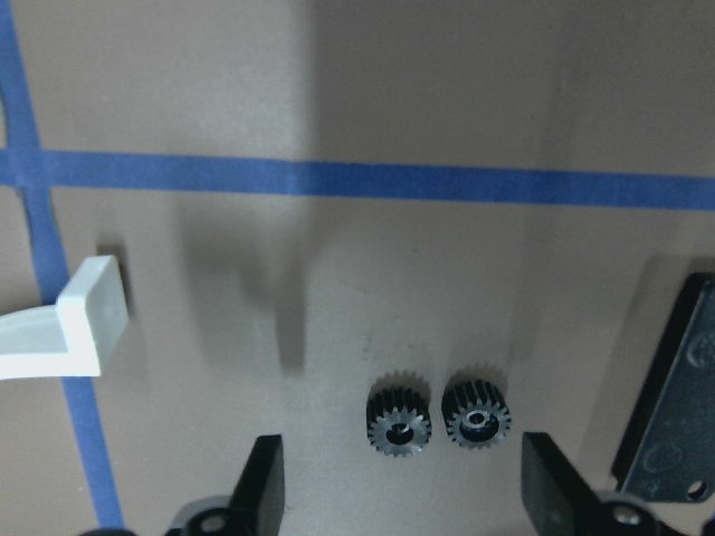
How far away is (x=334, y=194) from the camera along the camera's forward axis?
0.483 ft

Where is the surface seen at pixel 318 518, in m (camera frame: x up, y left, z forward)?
(-0.097, 0.016, 0.201)

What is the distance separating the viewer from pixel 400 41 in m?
0.131

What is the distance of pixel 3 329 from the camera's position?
15.2cm

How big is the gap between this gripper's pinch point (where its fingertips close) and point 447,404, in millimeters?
26

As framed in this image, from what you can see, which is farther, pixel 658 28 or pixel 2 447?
pixel 2 447

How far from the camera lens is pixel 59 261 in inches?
6.04

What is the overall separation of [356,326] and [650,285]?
0.305 feet

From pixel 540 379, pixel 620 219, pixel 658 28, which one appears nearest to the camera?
pixel 658 28

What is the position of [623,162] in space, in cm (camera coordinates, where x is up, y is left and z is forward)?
(3.0, -7.4, 14.6)

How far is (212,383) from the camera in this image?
17.4 cm

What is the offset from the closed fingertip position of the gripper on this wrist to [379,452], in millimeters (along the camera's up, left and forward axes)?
(-9, 6, 28)

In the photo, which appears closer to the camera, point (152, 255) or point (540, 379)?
point (152, 255)

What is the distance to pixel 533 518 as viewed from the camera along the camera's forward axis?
0.141 m

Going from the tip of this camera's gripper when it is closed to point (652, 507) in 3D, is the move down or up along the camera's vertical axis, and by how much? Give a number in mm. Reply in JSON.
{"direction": "down", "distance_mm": 37}

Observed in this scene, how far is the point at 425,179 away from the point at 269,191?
0.144 feet

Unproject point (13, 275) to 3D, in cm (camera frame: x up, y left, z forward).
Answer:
(-0.2, 10.4, 15.5)

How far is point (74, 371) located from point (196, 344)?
0.036 m

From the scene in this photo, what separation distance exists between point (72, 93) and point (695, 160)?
17.0 cm

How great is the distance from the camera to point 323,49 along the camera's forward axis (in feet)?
0.430

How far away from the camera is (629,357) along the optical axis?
0.173 metres

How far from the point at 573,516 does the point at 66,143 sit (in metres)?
0.156

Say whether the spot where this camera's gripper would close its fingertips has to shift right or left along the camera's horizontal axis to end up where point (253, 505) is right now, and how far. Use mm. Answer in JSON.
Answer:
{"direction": "left", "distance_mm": 36}

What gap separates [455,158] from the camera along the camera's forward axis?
0.472ft

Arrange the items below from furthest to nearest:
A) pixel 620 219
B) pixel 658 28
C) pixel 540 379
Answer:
pixel 540 379, pixel 620 219, pixel 658 28

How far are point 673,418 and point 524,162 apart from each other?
0.103m

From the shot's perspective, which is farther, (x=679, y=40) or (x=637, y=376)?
(x=637, y=376)
